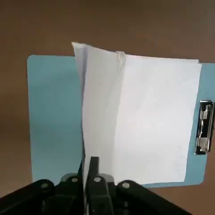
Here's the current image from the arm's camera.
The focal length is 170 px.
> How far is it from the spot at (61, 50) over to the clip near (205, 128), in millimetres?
273
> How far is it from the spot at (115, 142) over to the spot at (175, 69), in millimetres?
153
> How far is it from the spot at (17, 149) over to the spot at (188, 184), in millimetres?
310
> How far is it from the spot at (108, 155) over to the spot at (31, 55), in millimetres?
192
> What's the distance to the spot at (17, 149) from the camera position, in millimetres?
262
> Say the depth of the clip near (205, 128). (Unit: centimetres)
31.0
